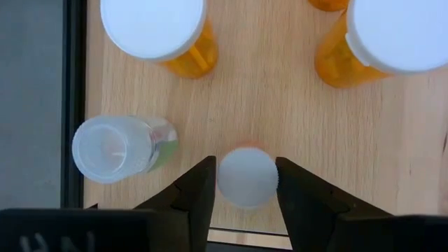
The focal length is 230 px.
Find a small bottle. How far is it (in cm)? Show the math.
Location: (246, 175)
Endpoints: (217, 178), (278, 178)
Size in pixels = 278 - 217 = 61 px
Actual size ~ 2.5 cm
Depth = focal length * actual size / size in pixels = 230 * 2.5 / 61 = 9.4 cm
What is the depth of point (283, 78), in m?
0.150
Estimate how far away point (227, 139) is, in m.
0.153
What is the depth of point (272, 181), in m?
0.091
